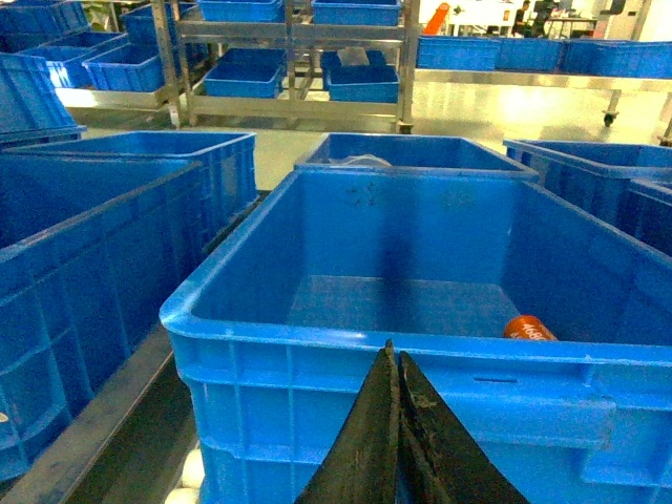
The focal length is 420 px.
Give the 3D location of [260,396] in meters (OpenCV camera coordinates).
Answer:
(-0.041, 0.067, 0.207)

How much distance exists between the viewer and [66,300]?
0.327 meters

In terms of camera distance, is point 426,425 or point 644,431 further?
point 644,431

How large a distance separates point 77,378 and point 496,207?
0.527m

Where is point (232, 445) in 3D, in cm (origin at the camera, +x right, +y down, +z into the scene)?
(-6.0, 9.9, 22.4)

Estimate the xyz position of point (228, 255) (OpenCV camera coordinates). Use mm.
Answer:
(-78, -4, 280)

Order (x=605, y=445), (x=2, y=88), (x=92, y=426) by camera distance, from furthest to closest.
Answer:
1. (x=2, y=88)
2. (x=92, y=426)
3. (x=605, y=445)

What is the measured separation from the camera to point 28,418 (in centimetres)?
30.0

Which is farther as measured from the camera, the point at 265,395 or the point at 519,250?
the point at 519,250

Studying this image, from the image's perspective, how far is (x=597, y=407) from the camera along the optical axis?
7.23 inches

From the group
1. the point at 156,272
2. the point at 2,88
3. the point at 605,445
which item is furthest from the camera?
the point at 2,88

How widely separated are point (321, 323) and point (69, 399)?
0.274 meters

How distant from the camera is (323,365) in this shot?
197mm

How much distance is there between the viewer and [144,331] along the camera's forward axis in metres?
0.460

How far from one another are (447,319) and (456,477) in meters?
0.496

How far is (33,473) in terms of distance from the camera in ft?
0.929

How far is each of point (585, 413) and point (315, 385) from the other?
12.1cm

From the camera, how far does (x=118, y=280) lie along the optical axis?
405 millimetres

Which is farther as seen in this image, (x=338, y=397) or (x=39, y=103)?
(x=39, y=103)

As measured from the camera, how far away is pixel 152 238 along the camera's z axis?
1.562 feet

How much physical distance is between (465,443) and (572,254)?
1.358 ft

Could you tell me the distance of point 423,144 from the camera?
1.028 meters

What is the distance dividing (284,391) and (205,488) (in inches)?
4.03
